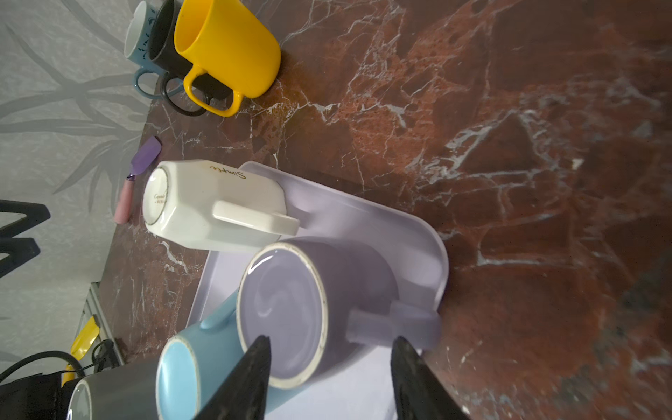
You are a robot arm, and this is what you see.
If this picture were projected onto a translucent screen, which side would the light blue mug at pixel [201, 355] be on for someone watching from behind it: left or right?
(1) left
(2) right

2

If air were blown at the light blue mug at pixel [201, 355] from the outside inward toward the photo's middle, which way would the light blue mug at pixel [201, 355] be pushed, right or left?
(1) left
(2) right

2

